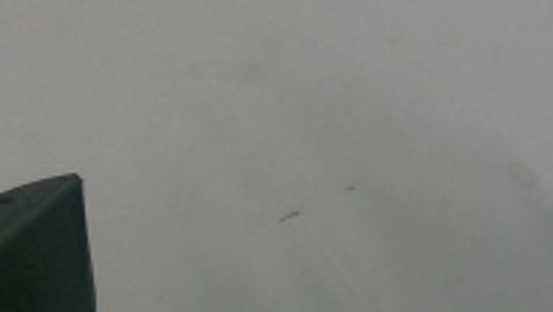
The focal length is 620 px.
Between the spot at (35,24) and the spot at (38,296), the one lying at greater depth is the spot at (35,24).
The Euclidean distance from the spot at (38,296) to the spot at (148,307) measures 0.08 m.
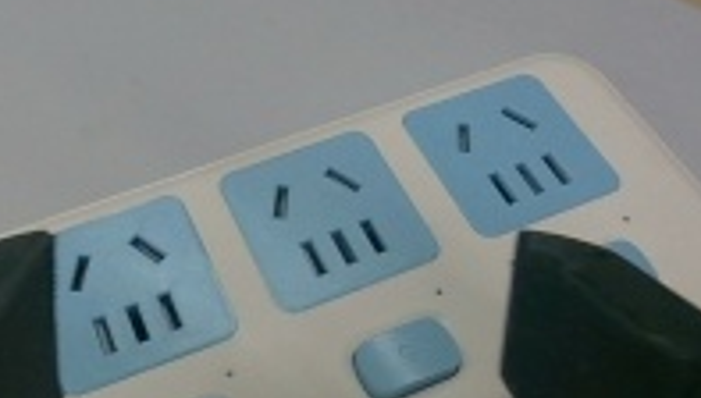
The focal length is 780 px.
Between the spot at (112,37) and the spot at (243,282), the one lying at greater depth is the spot at (112,37).
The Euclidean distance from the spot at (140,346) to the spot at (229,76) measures 0.10 m.
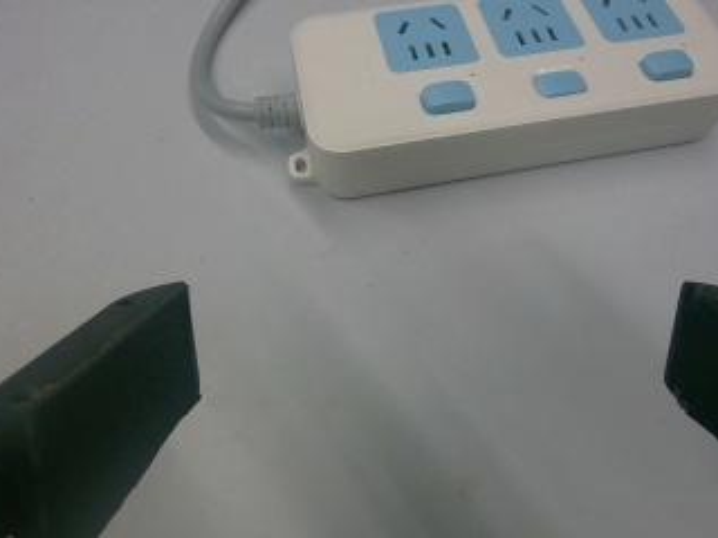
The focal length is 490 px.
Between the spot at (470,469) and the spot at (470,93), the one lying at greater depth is the spot at (470,93).
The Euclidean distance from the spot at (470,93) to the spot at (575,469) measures 0.13 m.
